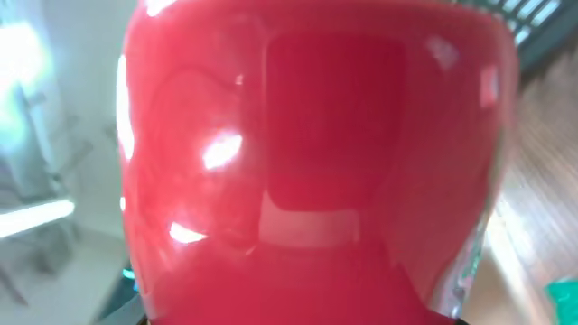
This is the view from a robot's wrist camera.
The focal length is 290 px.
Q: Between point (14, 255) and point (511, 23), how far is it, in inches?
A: 126.9in.
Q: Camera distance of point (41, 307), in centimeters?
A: 234.7cm.
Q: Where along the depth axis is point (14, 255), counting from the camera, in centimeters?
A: 228.6cm.
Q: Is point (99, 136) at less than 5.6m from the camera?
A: Yes.
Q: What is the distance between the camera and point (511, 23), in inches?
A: 14.0in.
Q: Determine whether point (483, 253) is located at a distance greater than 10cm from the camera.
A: Yes.
